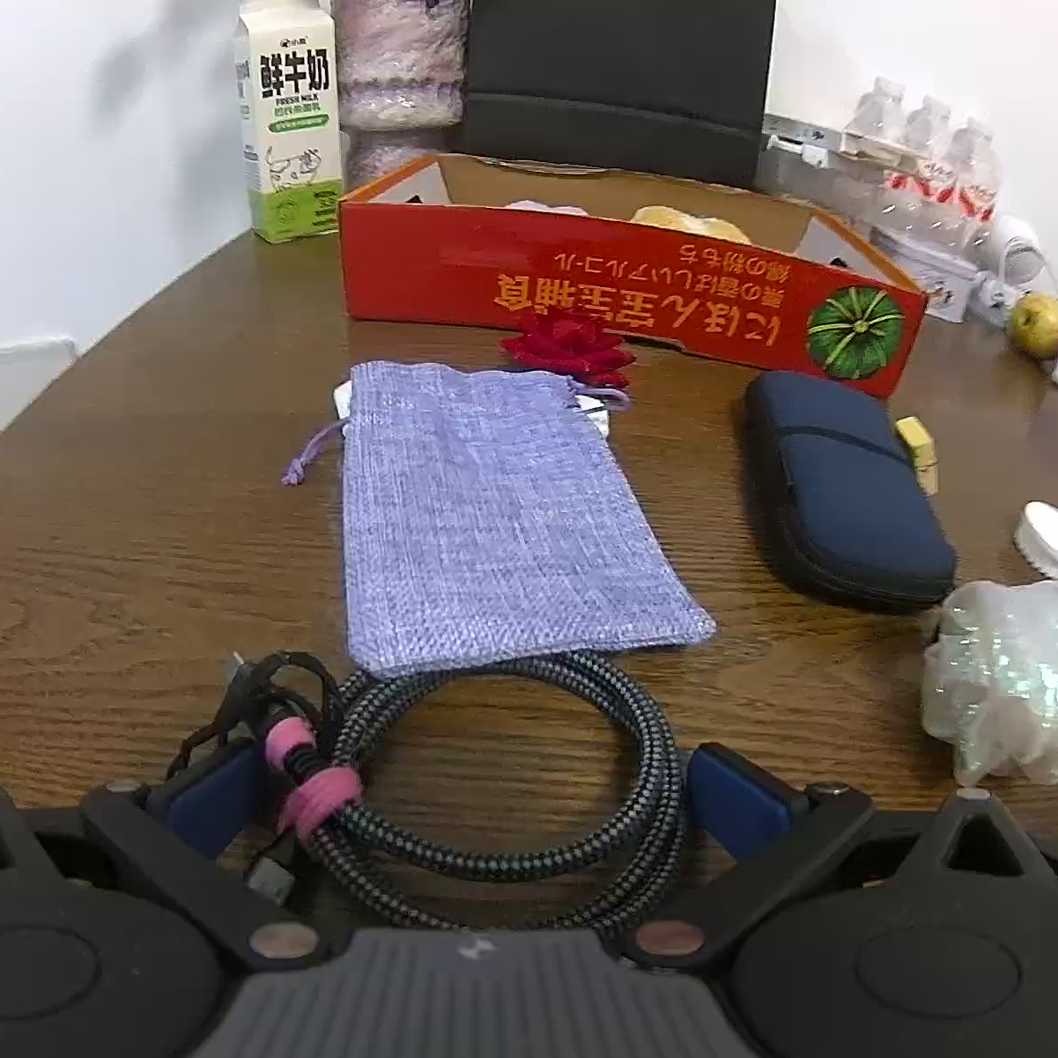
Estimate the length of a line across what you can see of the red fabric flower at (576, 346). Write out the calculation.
Real size ~ 4.8 cm
Opposite edges: (523, 330), (629, 362)
Apparent size = sqrt((629 - 523)**2 + (362 - 330)**2) = 111 px
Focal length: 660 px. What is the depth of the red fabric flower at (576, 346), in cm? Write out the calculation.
Distance from the camera = focal length * real size / apparent size = 660 * 4.8 / 111 = 28.5 cm
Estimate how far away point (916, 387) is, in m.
0.335
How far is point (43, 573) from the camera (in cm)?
19.8
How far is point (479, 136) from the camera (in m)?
0.454
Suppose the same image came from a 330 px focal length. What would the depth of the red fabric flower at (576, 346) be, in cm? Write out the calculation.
Distance from the camera = focal length * real size / apparent size = 330 * 4.8 / 111 = 14.3 cm
